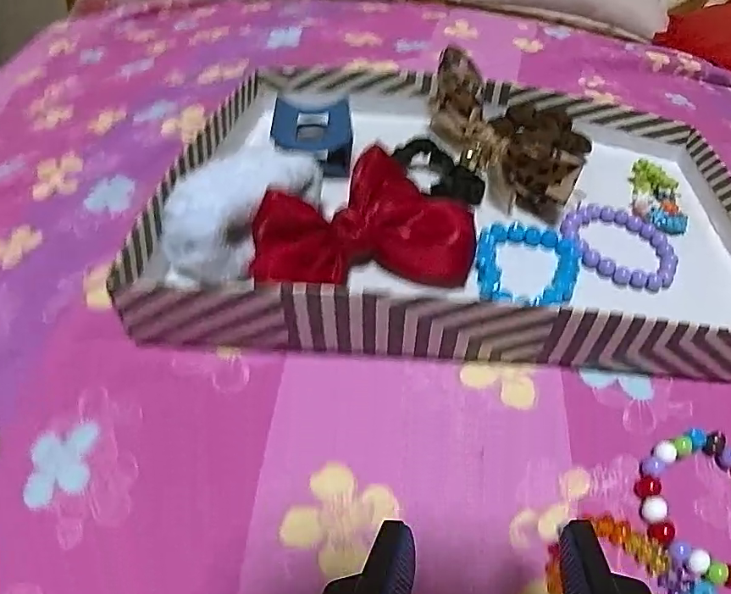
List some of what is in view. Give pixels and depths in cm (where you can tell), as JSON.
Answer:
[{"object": "red bow", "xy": [369, 225], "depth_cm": 24.5}, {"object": "multicolour bead bracelet", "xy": [658, 507]}, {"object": "striped tray", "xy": [454, 333], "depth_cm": 19.9}, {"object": "blue bracelet", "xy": [489, 255]}, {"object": "purple bracelet", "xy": [617, 216]}, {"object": "orange bead bracelet", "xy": [628, 540]}]

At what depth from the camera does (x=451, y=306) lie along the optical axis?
0.186 meters

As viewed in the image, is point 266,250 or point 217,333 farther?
point 266,250

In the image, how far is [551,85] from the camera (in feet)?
1.475

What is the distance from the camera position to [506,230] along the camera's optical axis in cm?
26.5

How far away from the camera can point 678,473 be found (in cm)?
17.2

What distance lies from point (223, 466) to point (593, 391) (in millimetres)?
153

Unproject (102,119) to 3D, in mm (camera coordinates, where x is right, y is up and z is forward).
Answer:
(-244, 167, 412)

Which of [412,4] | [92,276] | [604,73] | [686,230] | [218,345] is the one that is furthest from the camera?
[412,4]

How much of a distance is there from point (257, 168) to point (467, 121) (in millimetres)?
145

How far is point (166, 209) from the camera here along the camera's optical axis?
0.235 m

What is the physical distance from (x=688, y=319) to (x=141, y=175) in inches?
13.61

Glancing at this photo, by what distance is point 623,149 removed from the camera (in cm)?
35.6

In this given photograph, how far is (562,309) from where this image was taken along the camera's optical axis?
0.595ft

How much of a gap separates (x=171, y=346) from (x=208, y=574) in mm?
103

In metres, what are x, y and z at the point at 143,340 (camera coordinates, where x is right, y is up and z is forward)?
(-0.100, -0.015, 0.219)

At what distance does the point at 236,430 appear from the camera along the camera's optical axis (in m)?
0.193

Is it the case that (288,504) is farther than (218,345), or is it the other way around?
(218,345)
